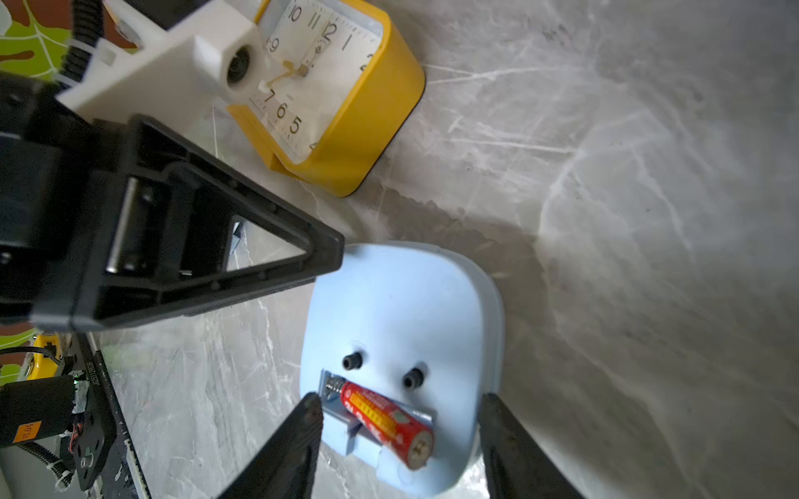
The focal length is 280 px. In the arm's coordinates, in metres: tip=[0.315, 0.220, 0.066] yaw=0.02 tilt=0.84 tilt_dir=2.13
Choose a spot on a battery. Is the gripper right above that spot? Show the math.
Battery: at (389, 423)
Going straight down, the gripper lands at: (417, 399)
Error right in the picture ≈ -0.007 m
Error up in the picture ≈ -0.007 m
Picture right, in the arm's axes = (cos(yaw), sin(yaw)) = (cos(0.02), sin(0.02)) = (1.000, 0.020)
Picture up, in the arm's axes = (-sin(yaw), cos(yaw)) = (-0.020, 1.000)
Move = error right × picture right + error up × picture up = -0.007 × (1.000, 0.020) + (-0.007) × (-0.020, 1.000) = (-0.007, -0.007) m
Goal = tip + move = (0.315, 0.220) + (-0.007, -0.007) = (0.308, 0.213) m
Length of the move = √((-0.007)² + (-0.007)²) = 0.010 m
Lined up (within 0.02 m)? 0.010 < 0.02, so yes
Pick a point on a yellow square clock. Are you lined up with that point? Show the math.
Yellow square clock: at (359, 111)
Going straight down, the gripper lands at: (417, 399)
Error right in the picture ≈ -0.036 m
Error up in the picture ≈ 0.132 m
Picture right, in the arm's axes = (cos(yaw), sin(yaw)) = (cos(0.02), sin(0.02)) = (1.000, 0.020)
Picture up, in the arm's axes = (-sin(yaw), cos(yaw)) = (-0.020, 1.000)
Move = error right × picture right + error up × picture up = -0.036 × (1.000, 0.020) + 0.132 × (-0.020, 1.000) = (-0.039, 0.131) m
Goal = tip + move = (0.315, 0.220) + (-0.039, 0.131) = (0.276, 0.351) m
Length of the move = √((-0.039)² + 0.131²) = 0.137 m
Lined up (within 0.02 m)? 0.137 ≥ 0.02, so no
